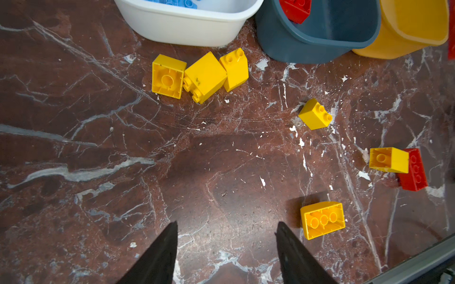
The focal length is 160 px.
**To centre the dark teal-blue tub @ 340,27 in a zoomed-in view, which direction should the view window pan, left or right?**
right

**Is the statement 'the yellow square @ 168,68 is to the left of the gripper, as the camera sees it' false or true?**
true

